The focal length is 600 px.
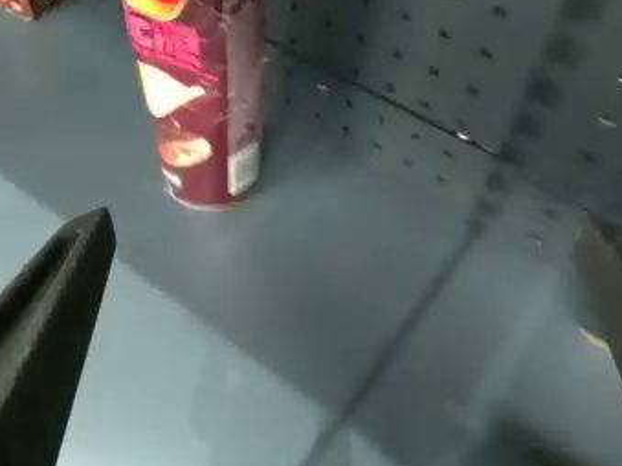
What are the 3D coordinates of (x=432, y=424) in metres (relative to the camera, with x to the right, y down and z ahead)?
(0.067, 0.106, 0.330)

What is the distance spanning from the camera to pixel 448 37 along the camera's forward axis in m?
0.330

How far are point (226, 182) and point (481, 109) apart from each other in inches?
6.29

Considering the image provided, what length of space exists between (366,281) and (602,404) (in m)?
0.155

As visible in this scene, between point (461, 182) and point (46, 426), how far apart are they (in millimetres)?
344

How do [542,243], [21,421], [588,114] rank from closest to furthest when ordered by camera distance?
[21,421]
[588,114]
[542,243]

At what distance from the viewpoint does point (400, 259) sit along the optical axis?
394mm

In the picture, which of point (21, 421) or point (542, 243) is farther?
point (542, 243)

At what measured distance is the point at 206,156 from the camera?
0.356 m

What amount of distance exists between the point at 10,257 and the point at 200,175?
129 mm

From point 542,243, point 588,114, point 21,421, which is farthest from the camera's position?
point 542,243

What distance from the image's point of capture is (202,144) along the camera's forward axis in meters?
0.347

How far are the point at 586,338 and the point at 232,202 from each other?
0.241 meters

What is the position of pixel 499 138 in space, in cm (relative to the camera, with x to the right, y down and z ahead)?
(11.1, -5.6, 35.5)

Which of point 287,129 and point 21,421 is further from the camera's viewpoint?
point 287,129

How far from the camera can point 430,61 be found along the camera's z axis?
348 millimetres

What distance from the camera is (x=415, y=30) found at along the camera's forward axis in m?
0.339

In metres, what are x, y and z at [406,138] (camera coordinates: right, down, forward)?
(0.063, -0.062, 0.400)

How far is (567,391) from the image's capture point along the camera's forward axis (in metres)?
0.349

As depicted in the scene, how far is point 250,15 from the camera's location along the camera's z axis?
29.5 cm

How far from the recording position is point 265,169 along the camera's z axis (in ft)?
1.408

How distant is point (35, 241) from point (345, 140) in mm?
219
